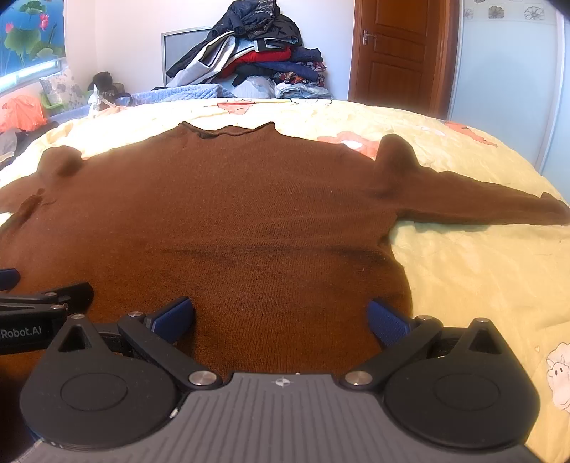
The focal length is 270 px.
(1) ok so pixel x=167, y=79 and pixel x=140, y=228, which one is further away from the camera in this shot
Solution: pixel x=167, y=79
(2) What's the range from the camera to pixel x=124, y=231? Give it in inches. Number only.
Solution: 7.5
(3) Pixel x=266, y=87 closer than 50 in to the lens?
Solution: nope
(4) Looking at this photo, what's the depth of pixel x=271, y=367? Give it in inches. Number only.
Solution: 4.6
